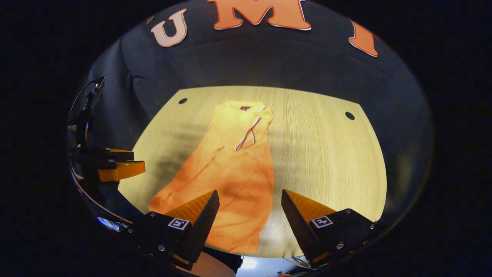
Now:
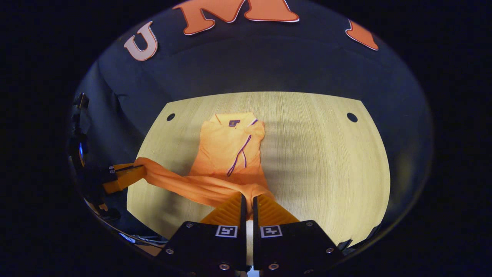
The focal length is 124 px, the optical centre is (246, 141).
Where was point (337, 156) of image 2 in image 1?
[335, 142]
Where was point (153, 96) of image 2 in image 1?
[168, 81]
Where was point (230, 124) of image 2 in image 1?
[242, 109]
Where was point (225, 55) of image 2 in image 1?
[245, 51]
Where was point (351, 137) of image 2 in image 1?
[348, 130]
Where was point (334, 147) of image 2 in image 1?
[333, 135]
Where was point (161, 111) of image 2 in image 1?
[173, 96]
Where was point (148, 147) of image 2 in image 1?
[156, 125]
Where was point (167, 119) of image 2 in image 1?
[179, 102]
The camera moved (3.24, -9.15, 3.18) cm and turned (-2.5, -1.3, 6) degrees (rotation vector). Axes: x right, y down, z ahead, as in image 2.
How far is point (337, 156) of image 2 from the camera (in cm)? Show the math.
Match in image 1: (335, 142)
Lens distortion: too large to triangulate
Depth by eye ~ 29.9 cm
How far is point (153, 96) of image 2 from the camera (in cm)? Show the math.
Match in image 1: (168, 81)
Lens distortion: too large to triangulate
Depth by eye ~ 51.0 cm
